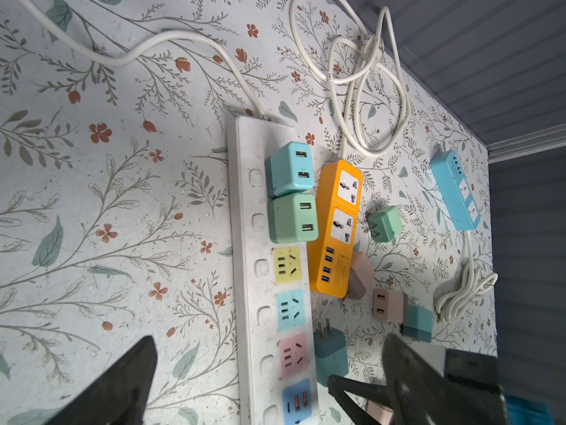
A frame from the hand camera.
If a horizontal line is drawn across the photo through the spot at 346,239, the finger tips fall below it.
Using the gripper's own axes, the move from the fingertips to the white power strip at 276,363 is 0 inches right, 5 inches down and 3 inches forward.
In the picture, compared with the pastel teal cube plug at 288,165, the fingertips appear lower.
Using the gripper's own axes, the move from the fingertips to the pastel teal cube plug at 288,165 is 1 inch right, 1 inch up and 6 inches forward.
